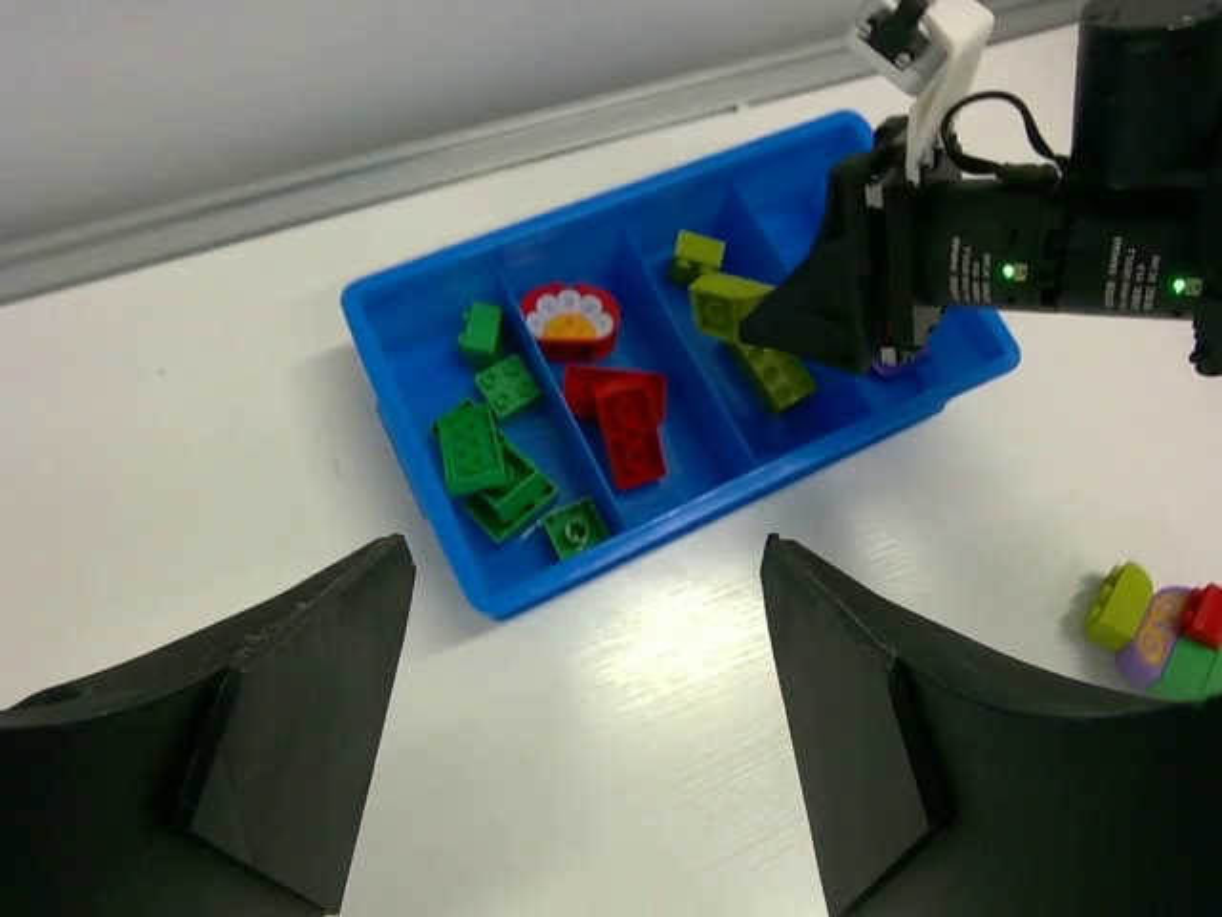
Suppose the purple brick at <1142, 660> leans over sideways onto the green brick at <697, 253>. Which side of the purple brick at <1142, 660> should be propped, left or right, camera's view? left
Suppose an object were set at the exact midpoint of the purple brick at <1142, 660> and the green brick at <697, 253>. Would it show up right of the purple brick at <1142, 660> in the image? no
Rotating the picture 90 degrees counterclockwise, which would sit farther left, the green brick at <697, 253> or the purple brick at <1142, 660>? the green brick
